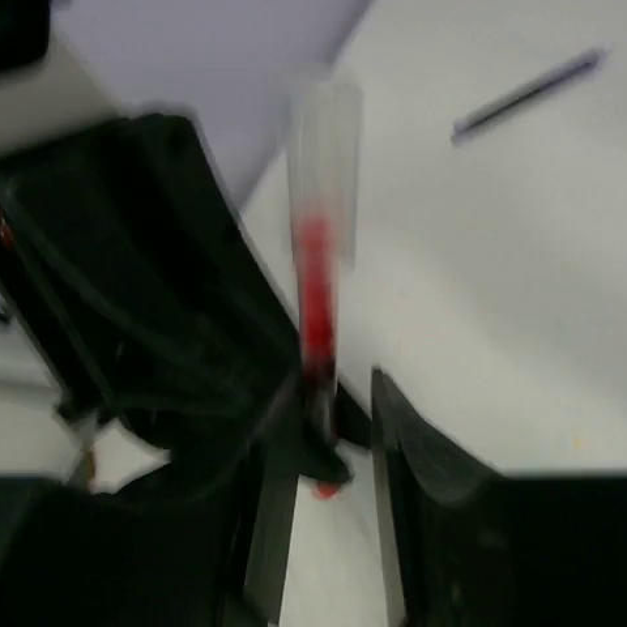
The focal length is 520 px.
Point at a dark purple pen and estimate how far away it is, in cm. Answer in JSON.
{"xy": [576, 68], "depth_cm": 34.5}
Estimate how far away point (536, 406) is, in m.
0.287
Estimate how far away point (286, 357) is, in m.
0.161
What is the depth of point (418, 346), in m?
0.367
